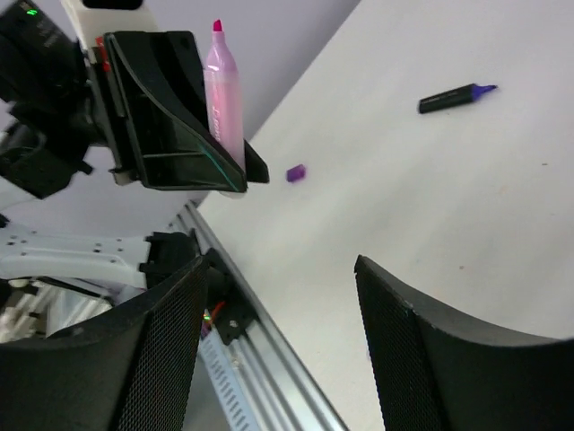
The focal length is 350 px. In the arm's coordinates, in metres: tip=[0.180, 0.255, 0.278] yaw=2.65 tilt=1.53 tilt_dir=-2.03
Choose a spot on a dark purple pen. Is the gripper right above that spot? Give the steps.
Dark purple pen: pixel (456, 96)
Spot straight below the gripper: (464, 378)
Error right in the image ≈ 0.097 m, after correcting for the viewing angle (in raw pixels, the point is left of the landing spot)
Error up in the image ≈ 0.325 m
Image right, in the arm's axes = (cos(yaw), sin(yaw)) = (cos(2.65), sin(2.65)) = (-0.882, 0.472)
Image up, in the arm's axes = (-sin(yaw), cos(yaw)) = (-0.472, -0.882)
Move = error right × image right + error up × image up = 0.097 × (-0.882, 0.472) + 0.325 × (-0.472, -0.882) = (-0.239, -0.241) m
New position = tip + move = (0.180, 0.255) + (-0.239, -0.241) = (-0.059, 0.014) m
Distance to move = √((-0.239)² + (-0.241)²) = 0.339 m
Lined up (within 0.02 m)? 0.339 ≥ 0.02, so no
